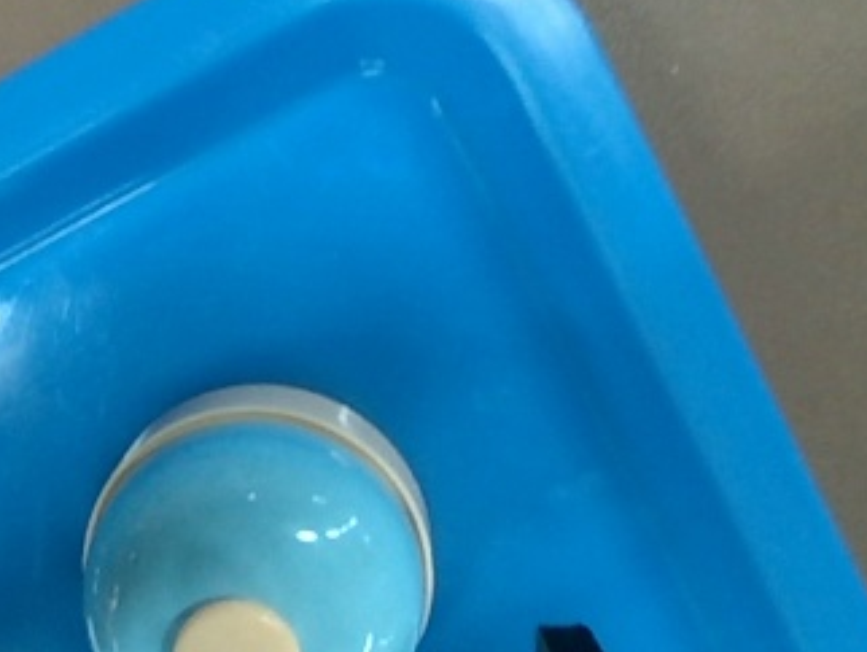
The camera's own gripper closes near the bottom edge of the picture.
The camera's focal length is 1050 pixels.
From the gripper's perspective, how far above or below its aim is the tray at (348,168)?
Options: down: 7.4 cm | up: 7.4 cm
up: 7.4 cm
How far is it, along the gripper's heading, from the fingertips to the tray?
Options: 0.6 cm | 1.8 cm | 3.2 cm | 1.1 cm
3.2 cm
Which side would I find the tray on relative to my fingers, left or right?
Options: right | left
right
